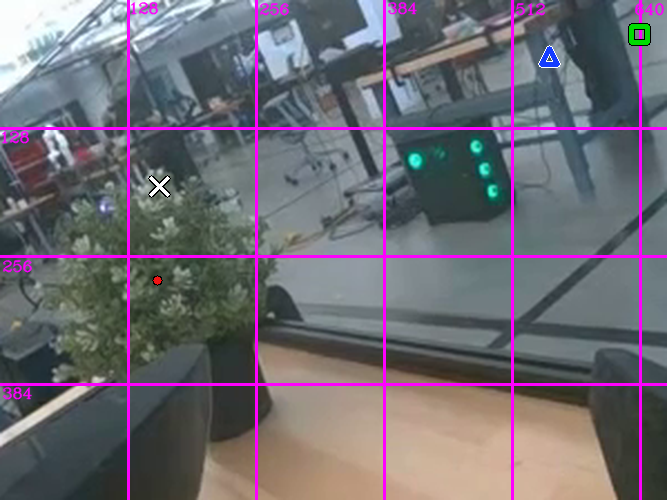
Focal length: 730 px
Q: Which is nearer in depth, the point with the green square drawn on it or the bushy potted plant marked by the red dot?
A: the bushy potted plant marked by the red dot
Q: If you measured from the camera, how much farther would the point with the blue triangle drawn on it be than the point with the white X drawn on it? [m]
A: 2.51 m
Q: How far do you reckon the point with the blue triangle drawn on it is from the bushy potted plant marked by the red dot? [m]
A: 2.88 m
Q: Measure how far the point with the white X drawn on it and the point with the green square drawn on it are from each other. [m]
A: 3.70 m
